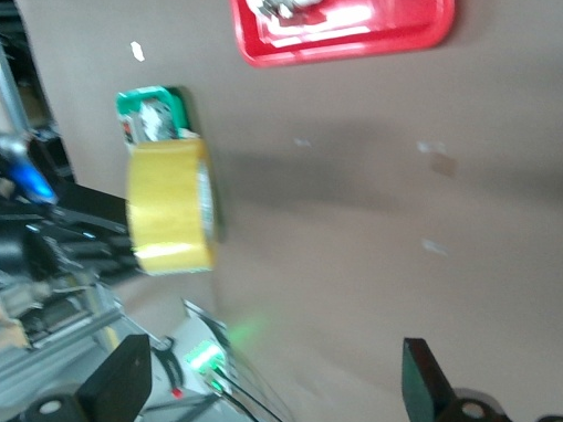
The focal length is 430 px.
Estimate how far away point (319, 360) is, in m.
0.81
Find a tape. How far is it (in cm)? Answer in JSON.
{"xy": [187, 208], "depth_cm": 36.3}
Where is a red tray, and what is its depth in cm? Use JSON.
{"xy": [358, 20], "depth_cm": 50.4}
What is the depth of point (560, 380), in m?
0.48
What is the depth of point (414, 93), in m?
0.49
